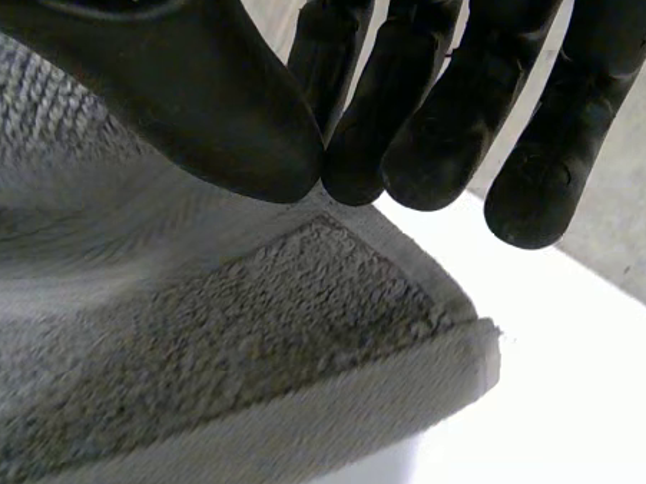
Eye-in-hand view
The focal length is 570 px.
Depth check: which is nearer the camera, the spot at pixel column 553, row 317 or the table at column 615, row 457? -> The table at column 615, row 457
